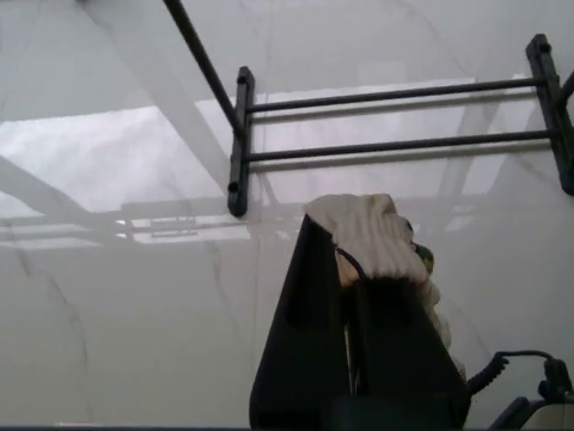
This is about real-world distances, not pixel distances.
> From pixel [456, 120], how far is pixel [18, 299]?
About 108.1 centimeters
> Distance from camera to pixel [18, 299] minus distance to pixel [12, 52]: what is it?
About -35.4 centimeters
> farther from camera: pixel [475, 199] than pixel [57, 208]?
No
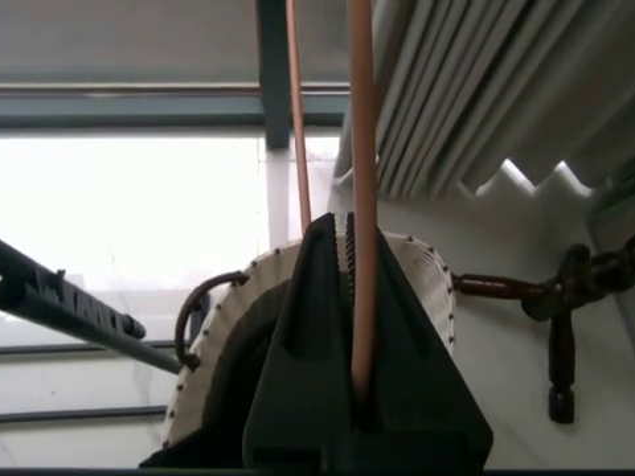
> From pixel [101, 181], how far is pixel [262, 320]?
About 64.4 centimeters
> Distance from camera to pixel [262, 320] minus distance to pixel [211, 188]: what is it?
About -33.1 centimeters
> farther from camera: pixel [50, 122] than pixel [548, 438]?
Yes
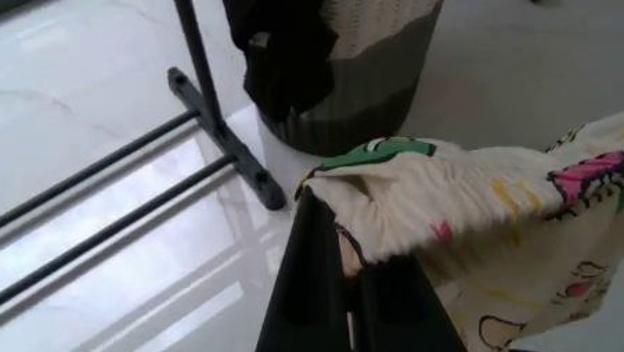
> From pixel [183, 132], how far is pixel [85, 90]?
About 26.9 centimeters
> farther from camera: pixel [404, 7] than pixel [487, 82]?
No
